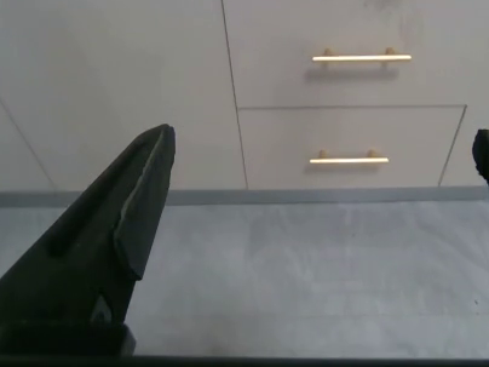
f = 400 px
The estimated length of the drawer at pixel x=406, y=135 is 0.388 meters.
